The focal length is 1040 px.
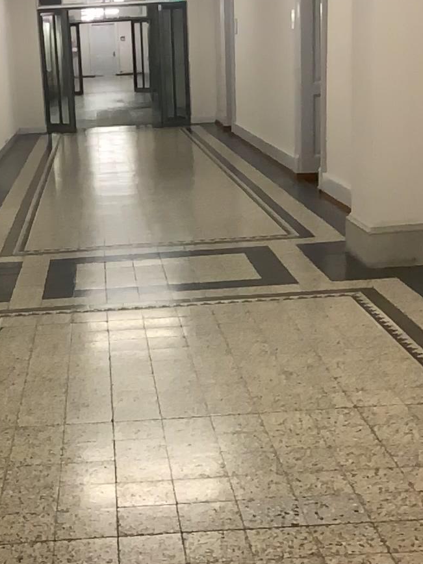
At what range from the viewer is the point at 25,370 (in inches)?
185

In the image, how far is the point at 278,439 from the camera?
3.94 metres

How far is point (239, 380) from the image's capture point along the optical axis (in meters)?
4.57

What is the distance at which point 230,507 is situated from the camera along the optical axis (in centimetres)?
340

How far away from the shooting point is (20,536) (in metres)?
3.21
